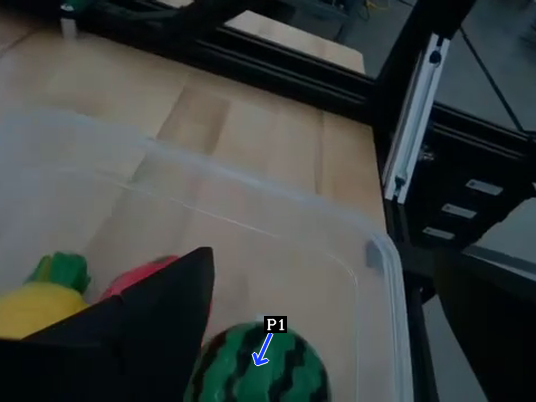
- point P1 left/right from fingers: 2.3 cm left
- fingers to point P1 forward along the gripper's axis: 1.0 cm
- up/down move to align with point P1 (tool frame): 4.6 cm down
